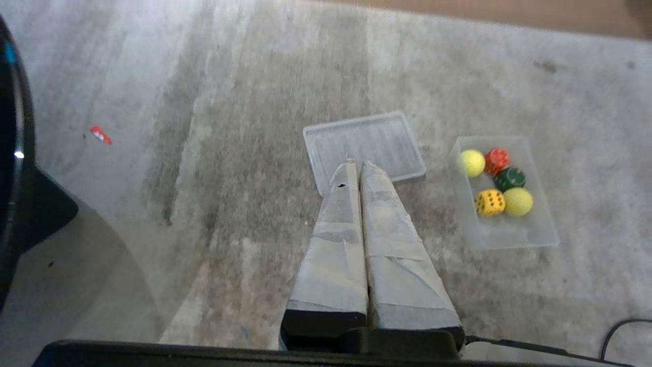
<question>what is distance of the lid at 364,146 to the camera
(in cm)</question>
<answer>It's roughly 81.9 cm from the lens.</answer>
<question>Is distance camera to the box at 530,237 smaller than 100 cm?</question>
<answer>Yes.</answer>
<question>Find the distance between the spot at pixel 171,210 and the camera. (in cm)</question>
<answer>72.1 cm.</answer>
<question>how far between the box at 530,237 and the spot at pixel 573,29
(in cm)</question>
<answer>It's about 76.3 cm.</answer>
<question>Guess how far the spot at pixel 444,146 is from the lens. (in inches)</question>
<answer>It's roughly 33.1 in from the lens.</answer>
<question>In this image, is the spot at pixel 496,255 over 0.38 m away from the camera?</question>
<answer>Yes.</answer>
